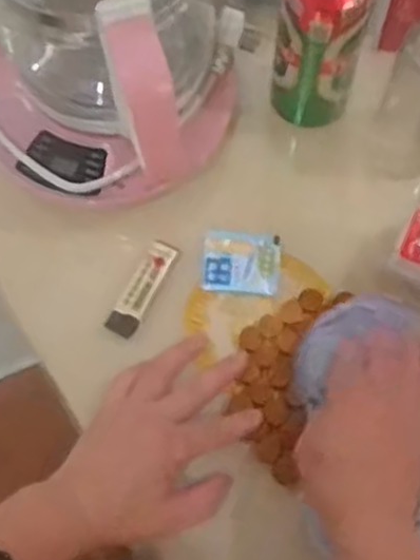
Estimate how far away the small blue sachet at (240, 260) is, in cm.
60.0
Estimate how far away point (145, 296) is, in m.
0.582
